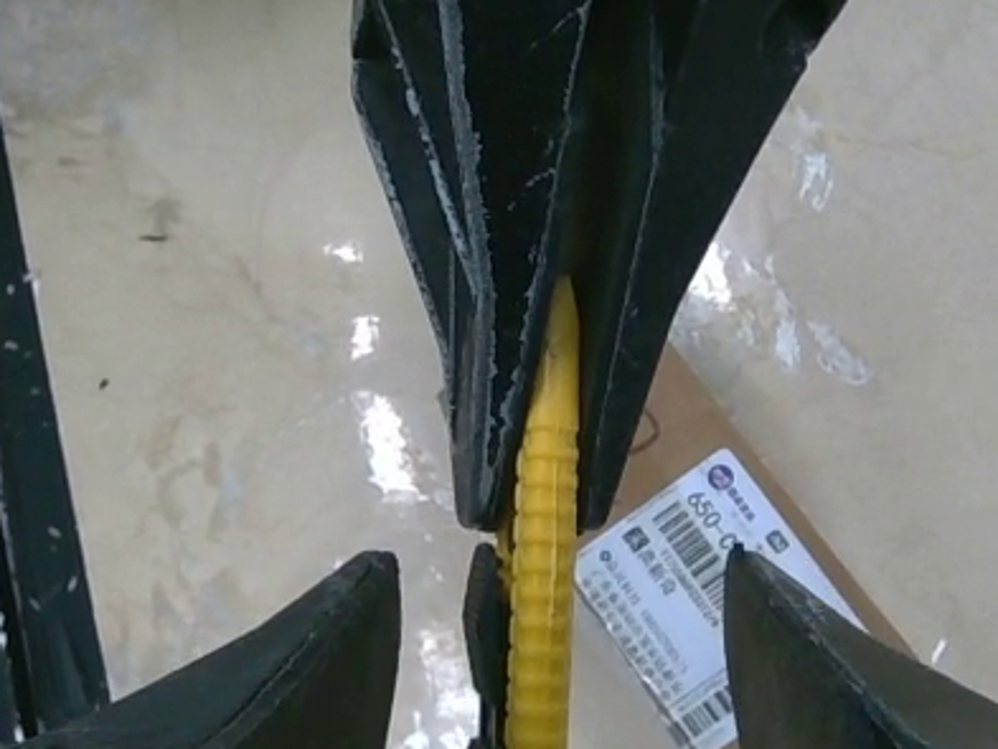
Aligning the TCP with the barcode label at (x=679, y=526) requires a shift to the right.
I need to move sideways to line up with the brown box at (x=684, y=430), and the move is 4 cm to the right.
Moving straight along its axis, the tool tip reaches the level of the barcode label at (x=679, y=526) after 10 cm.
